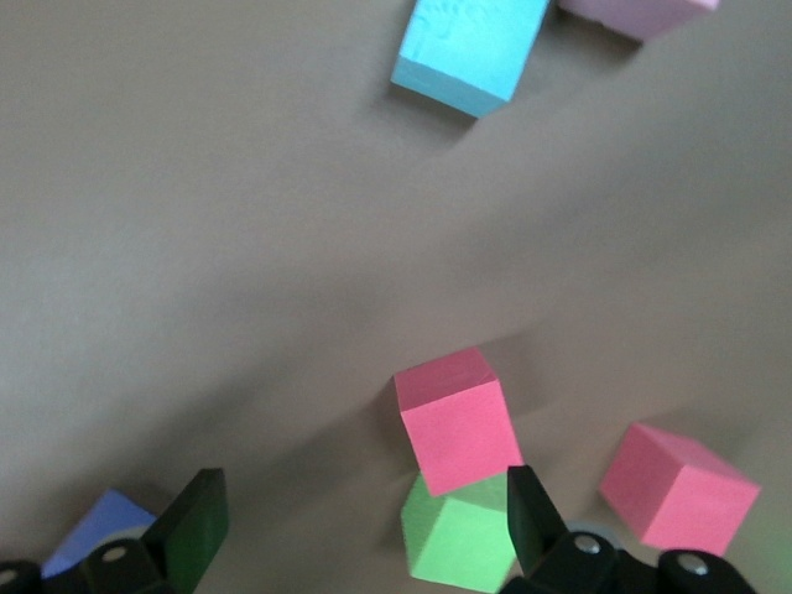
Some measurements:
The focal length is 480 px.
pre-approach end effector alignment for the pink foam cube at x=641, y=19 (mm; positive means right and down) = 147, -203
pre-approach end effector alignment for the blue cube at x=465, y=48 (mm; use signs: + is right and down) = 44, -172
pre-approach end effector alignment for the green block at x=458, y=541 (mm; use signs: + is right and down) = 49, 104
the pink block at x=452, y=405 distance (gripper tips) (mm) = 117
fingers to the blue cube at x=465, y=48 forward along the tool axis (mm) = 87
